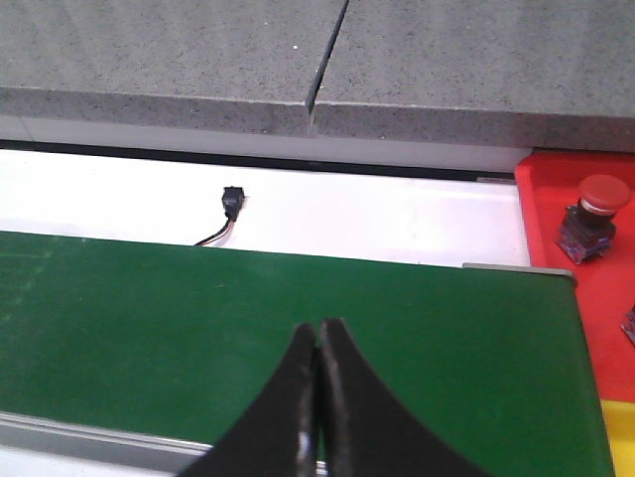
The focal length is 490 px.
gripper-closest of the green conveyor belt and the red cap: The green conveyor belt.
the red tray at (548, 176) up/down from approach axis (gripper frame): Down: 2.1 inches.
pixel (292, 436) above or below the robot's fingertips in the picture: Below.
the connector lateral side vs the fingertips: Left.
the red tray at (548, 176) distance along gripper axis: 15.1 inches.
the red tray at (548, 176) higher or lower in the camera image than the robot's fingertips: Higher.
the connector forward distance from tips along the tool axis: 15.1 inches.
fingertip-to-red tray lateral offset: Right: 9.0 inches.
